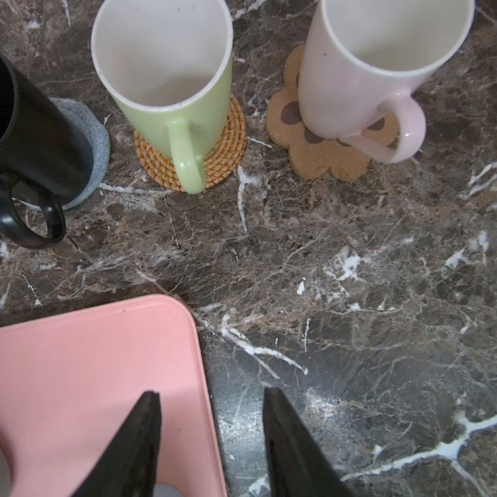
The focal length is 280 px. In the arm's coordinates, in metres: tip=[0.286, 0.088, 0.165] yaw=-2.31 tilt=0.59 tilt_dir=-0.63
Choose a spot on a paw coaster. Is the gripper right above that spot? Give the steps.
Paw coaster: pixel (316, 155)
Going straight down, the gripper lands at: (225, 329)
Offset right in the picture ≈ 0.083 m
Offset up in the picture ≈ 0.146 m
Picture right, in the arm's axes = (cos(yaw), sin(yaw)) = (cos(-2.31), sin(-2.31)) = (-0.674, -0.739)
Picture up, in the arm's axes = (-sin(yaw), cos(yaw)) = (0.739, -0.674)
Move = offset right × picture right + offset up × picture up = 0.083 × (-0.674, -0.739) + 0.146 × (0.739, -0.674) = (0.052, -0.160) m
New position = tip + move = (0.286, 0.088) + (0.052, -0.160) = (0.338, -0.072) m
Length of the move = √(0.052² + (-0.160)²) = 0.168 m
Lined up (within 0.02 m)? 0.168 ≥ 0.02, so no
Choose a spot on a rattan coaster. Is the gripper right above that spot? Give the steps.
Rattan coaster: pixel (225, 156)
Going straight down, the gripper lands at: (225, 329)
Offset right in the picture ≈ 0.000 m
Offset up in the picture ≈ 0.147 m
Picture right, in the arm's axes = (cos(yaw), sin(yaw)) = (cos(-2.31), sin(-2.31)) = (-0.674, -0.739)
Picture up, in the arm's axes = (-sin(yaw), cos(yaw)) = (0.739, -0.674)
Move = offset right × picture right + offset up × picture up = 0.000 × (-0.674, -0.739) + 0.147 × (0.739, -0.674) = (0.109, -0.099) m
New position = tip + move = (0.286, 0.088) + (0.109, -0.099) = (0.395, -0.011) m
Length of the move = √(0.109² + (-0.099)²) = 0.147 m
Lined up (within 0.02 m)? 0.147 ≥ 0.02, so no
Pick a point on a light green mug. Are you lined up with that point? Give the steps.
Light green mug: pixel (161, 42)
Going straight down, the gripper lands at: (225, 329)
Offset right in the picture ≈ -0.043 m
Offset up in the picture ≈ 0.197 m
Picture right, in the arm's axes = (cos(yaw), sin(yaw)) = (cos(-2.31), sin(-2.31)) = (-0.674, -0.739)
Picture up, in the arm's axes = (-sin(yaw), cos(yaw)) = (0.739, -0.674)
Move = offset right × picture right + offset up × picture up = -0.043 × (-0.674, -0.739) + 0.197 × (0.739, -0.674) = (0.175, -0.101) m
New position = tip + move = (0.286, 0.088) + (0.175, -0.101) = (0.461, -0.013) m
Length of the move = √(0.175² + (-0.101)²) = 0.202 m
Lined up (within 0.02 m)? 0.202 ≥ 0.02, so no
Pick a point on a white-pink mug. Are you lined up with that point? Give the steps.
White-pink mug: pixel (344, 78)
Going straight down, the gripper lands at: (225, 329)
Offset right in the picture ≈ 0.073 m
Offset up in the picture ≈ 0.150 m
Picture right, in the arm's axes = (cos(yaw), sin(yaw)) = (cos(-2.31), sin(-2.31)) = (-0.674, -0.739)
Picture up, in the arm's axes = (-sin(yaw), cos(yaw)) = (0.739, -0.674)
Move = offset right × picture right + offset up × picture up = 0.073 × (-0.674, -0.739) + 0.150 × (0.739, -0.674) = (0.062, -0.155) m
New position = tip + move = (0.286, 0.088) + (0.062, -0.155) = (0.348, -0.067) m
Length of the move = √(0.062² + (-0.155)²) = 0.167 m
Lined up (within 0.02 m)? 0.167 ≥ 0.02, so no
